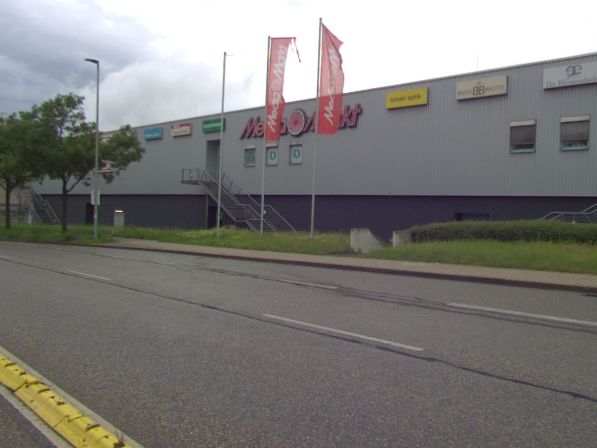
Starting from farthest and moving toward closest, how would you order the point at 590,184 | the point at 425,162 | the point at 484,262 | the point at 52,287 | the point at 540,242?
the point at 425,162 → the point at 590,184 → the point at 540,242 → the point at 484,262 → the point at 52,287

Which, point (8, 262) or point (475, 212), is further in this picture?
point (475, 212)

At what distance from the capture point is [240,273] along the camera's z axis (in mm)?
14673

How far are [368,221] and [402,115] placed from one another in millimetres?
7122

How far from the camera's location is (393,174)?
30684 millimetres

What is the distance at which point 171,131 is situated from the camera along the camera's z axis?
48062mm

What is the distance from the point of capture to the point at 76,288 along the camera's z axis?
11097mm

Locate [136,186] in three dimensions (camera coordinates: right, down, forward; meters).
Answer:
(-16.97, -3.94, 53.33)

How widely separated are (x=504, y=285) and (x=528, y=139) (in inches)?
759

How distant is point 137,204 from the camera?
53.5 m

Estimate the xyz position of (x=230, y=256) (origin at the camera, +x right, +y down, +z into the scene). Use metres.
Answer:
(-2.69, 1.27, 20.10)

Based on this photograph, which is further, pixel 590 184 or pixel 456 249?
pixel 590 184

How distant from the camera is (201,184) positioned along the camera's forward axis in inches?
1618

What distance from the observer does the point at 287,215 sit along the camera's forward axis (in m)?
37.8

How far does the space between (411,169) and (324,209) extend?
7918mm

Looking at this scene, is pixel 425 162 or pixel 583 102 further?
pixel 425 162

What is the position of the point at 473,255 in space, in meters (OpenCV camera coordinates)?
(5.74, 1.01, 15.34)

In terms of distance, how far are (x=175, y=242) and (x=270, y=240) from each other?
6.93 metres

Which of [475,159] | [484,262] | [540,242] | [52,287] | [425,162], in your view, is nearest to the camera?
[52,287]

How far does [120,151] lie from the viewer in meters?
33.4

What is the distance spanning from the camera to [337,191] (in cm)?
3394

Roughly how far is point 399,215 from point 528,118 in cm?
971

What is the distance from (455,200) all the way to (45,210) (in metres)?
59.0
